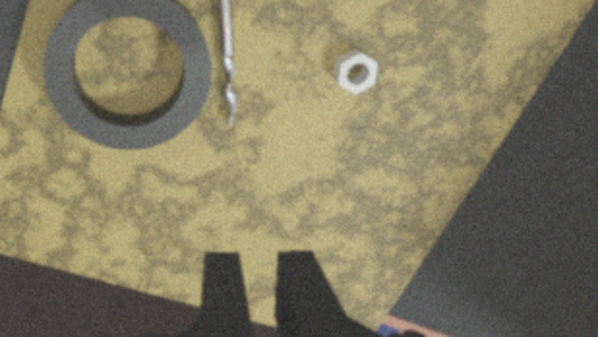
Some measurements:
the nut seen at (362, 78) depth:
40.9 centimetres.
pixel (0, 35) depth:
33.5 centimetres.
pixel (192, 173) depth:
41.6 centimetres.
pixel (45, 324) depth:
74.3 centimetres.
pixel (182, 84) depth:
36.3 centimetres.
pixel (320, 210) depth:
46.1 centimetres.
